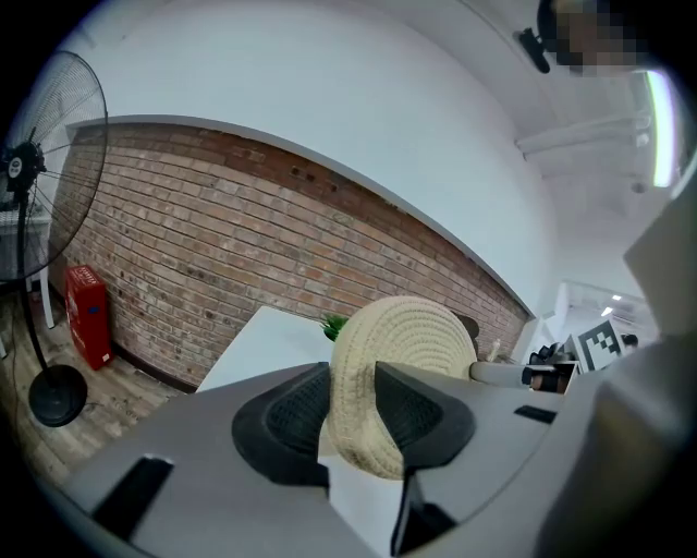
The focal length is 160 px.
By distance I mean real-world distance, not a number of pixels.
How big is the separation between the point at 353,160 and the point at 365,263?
46.9 centimetres

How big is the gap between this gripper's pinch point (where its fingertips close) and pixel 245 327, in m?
0.541

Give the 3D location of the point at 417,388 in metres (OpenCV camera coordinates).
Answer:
(0.031, 0.049, 0.065)

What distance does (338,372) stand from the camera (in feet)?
0.324

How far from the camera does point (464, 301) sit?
1098 millimetres

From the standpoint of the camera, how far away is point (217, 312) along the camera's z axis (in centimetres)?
66.0

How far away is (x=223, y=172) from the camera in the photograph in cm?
55.4

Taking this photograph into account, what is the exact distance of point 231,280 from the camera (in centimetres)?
65.7

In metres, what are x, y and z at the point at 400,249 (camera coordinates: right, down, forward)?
(0.268, -0.175, 0.861)

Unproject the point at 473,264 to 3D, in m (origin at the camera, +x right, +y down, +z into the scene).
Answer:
(0.904, -0.127, 1.052)

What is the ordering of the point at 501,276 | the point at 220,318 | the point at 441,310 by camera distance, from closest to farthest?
the point at 441,310 < the point at 220,318 < the point at 501,276

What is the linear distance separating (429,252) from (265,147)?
102.3cm

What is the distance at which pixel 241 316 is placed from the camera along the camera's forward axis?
69.7cm

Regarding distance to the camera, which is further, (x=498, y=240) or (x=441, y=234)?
(x=498, y=240)

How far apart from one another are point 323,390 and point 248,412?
0.184ft

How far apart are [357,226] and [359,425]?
775 mm

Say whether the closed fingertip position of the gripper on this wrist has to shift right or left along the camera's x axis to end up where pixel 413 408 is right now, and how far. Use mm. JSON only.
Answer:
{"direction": "right", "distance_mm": 21}

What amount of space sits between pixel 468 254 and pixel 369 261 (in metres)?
0.679

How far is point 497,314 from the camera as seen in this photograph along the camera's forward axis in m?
1.305

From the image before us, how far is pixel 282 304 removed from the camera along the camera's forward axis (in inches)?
29.28

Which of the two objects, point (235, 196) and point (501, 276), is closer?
point (235, 196)

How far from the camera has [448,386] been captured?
63 millimetres

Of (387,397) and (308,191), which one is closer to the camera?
(387,397)

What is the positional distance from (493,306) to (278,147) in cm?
199.2

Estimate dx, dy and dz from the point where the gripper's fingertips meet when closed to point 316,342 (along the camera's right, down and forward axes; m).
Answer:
(-0.138, 0.180, 0.488)

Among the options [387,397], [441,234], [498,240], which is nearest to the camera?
[387,397]

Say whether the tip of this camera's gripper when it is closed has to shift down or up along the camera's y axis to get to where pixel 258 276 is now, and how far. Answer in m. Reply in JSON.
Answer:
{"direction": "up", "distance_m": 0.077}
